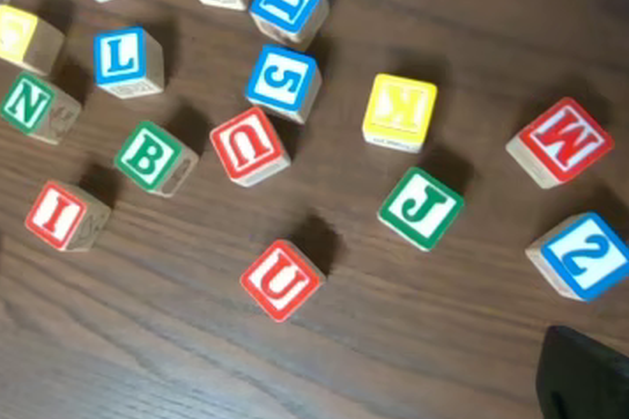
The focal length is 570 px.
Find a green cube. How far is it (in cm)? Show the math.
Position in the image: (421, 205)
Edges: (402, 234), (440, 182)
Size in pixels = √((440 − 402)² + (234 − 182)²) = 64 px
Real size ≈ 3.1 cm
Depth = focal length × real size / size in pixels = 570 × 3.1 / 64 = 27.6 cm
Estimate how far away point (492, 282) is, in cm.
28.7
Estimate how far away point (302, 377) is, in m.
0.304
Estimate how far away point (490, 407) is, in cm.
28.0
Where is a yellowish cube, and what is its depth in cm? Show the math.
Position in the image: (402, 97)
Edges: (390, 146), (407, 80)
Size in pixels = √((407 − 390)² + (146 − 80)²) = 68 px
Real size ≈ 3.3 cm
Depth = focal length × real size / size in pixels = 570 × 3.3 / 68 = 27.7 cm
